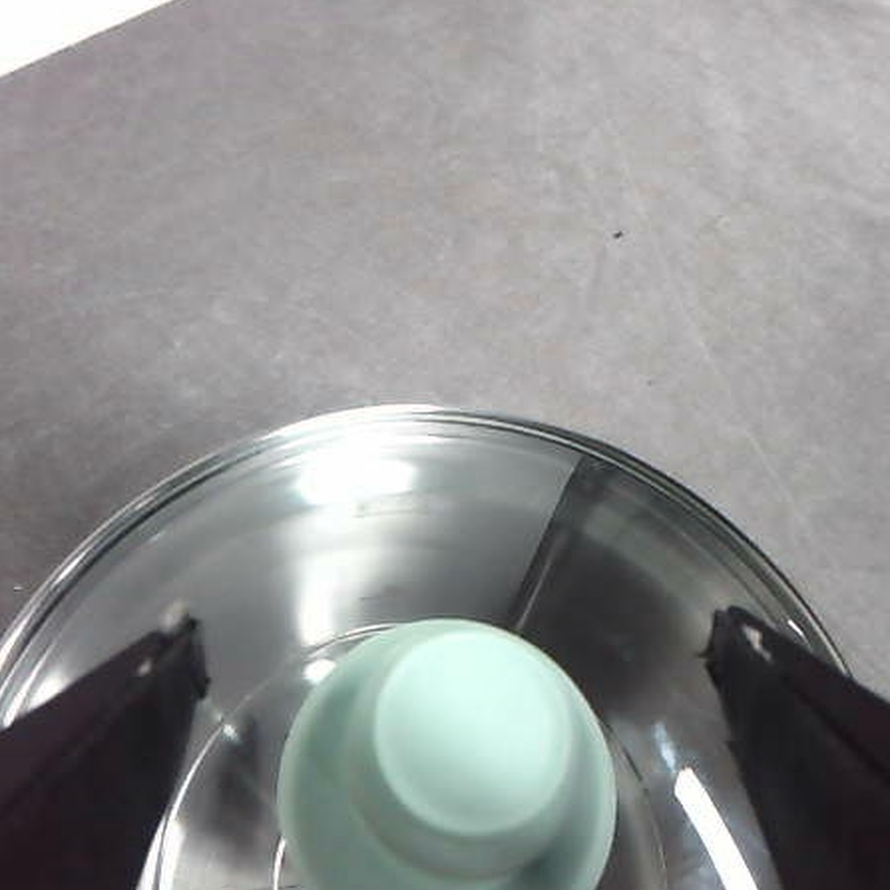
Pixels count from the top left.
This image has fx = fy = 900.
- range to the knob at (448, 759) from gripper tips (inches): 0.6
